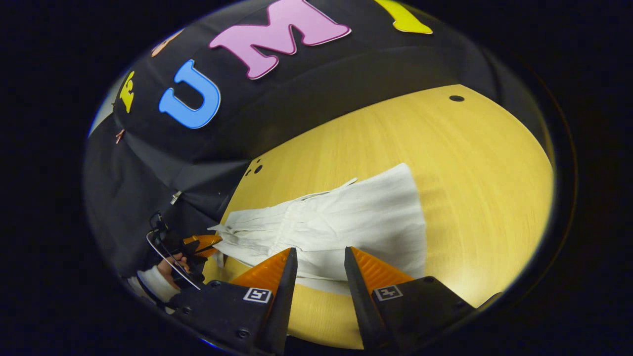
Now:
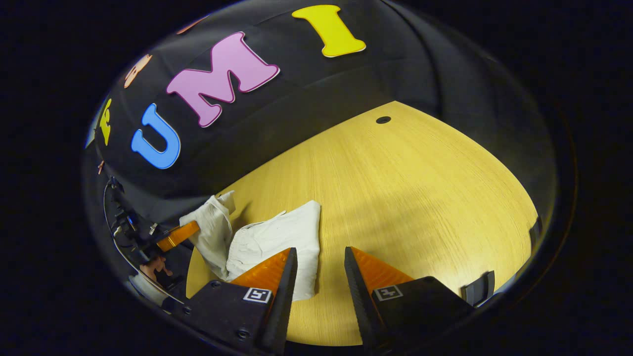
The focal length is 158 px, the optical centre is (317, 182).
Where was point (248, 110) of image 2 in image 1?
[310, 64]
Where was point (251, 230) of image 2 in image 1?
[311, 198]
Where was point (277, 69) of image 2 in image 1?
[348, 29]
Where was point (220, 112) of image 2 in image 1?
[276, 64]
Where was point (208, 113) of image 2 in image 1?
[261, 65]
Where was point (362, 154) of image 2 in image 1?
[443, 126]
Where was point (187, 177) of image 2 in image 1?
[222, 138]
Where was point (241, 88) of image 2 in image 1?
[305, 41]
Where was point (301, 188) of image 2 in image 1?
[377, 153]
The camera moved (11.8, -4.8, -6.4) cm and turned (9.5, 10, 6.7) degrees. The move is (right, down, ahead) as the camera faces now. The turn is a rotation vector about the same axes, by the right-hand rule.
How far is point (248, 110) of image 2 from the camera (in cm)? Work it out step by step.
In image 1: (310, 64)
Lens distortion: too large to triangulate
Estimated depth: about 48.4 cm
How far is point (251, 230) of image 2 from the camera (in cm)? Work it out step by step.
In image 1: (311, 198)
Lens distortion: too large to triangulate
Estimated depth: about 39.4 cm
